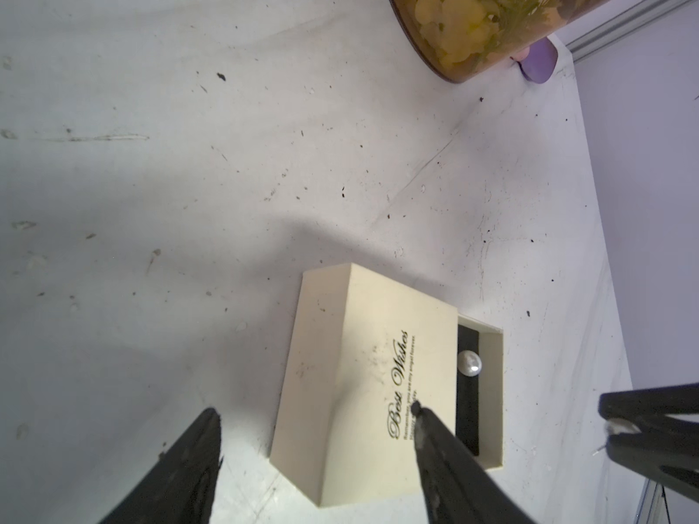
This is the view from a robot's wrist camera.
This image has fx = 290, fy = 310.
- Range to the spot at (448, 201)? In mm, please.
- about 243mm
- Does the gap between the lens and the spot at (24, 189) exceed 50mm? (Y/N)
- Y
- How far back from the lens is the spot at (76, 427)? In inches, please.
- about 3.3in
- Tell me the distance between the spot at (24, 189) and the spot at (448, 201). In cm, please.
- about 24.2cm
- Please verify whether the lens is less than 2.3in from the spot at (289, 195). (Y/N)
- N
